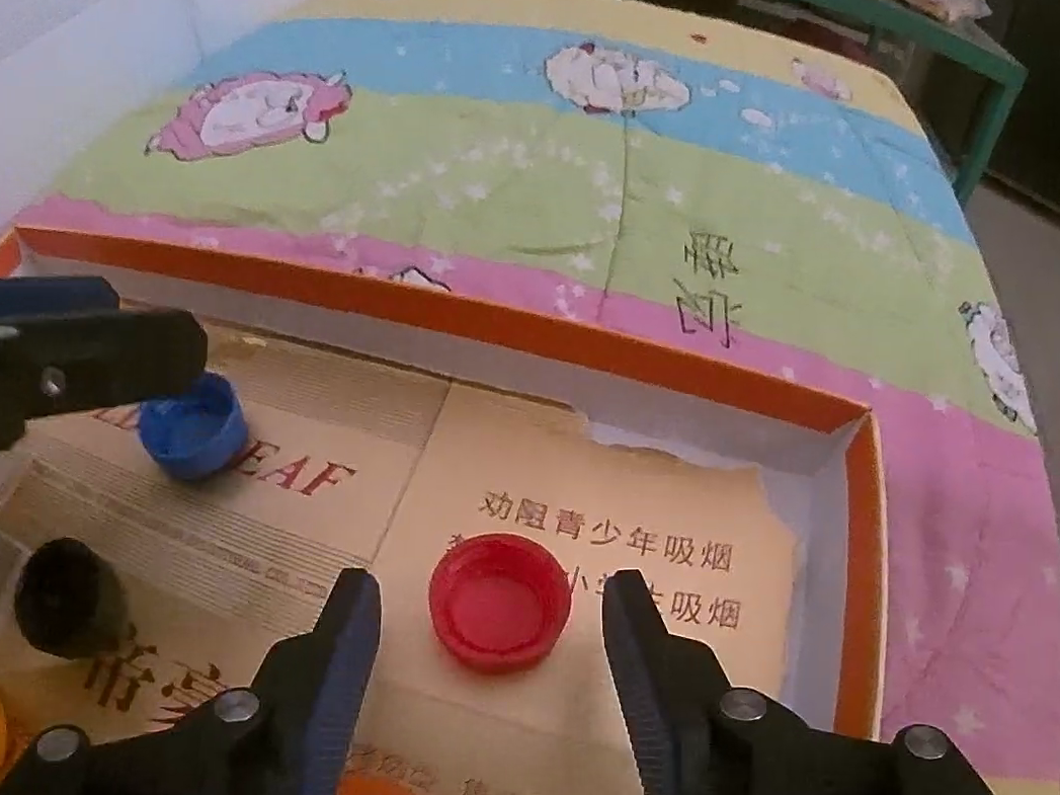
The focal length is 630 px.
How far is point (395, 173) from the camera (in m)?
0.25
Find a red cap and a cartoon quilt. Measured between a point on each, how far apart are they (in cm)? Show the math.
Red cap: pixel (498, 595), depth ≈ 13.6 cm
Cartoon quilt: pixel (661, 175), depth ≈ 25.2 cm
Difference in the image plane ≈ 16.3 cm
Depth difference = 25.2 − 13.6 = 11.6 cm
Total distance = √(difference in the image plane² + depth difference²) = √(16.3² + 11.6²) = 20.0 cm
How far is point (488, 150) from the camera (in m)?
0.26
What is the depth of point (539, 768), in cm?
11.8
